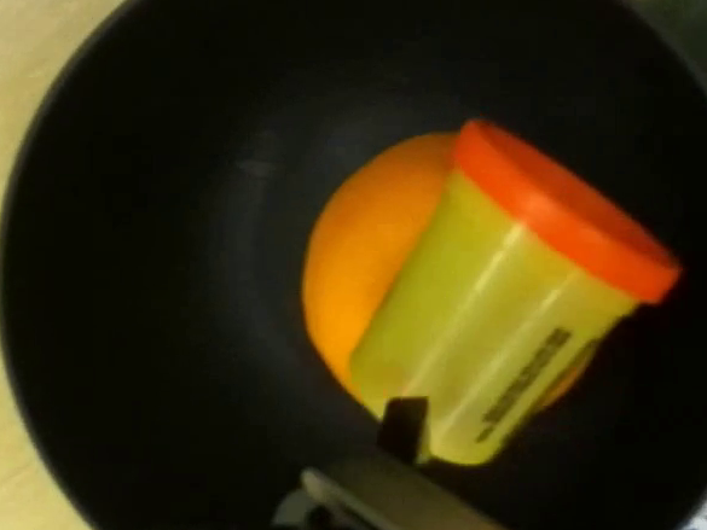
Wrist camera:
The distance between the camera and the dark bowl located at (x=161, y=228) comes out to 24.0 cm.
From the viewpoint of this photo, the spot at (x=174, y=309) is 24.7 cm away.
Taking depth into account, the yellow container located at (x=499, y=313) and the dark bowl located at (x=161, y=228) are 10.4 cm apart.
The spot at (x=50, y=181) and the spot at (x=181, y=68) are 3.8 cm apart.
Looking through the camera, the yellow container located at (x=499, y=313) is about 17.2 cm away.
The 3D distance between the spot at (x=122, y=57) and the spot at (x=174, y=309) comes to 7.5 cm.
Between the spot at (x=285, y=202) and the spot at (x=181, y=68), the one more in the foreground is the spot at (x=181, y=68).
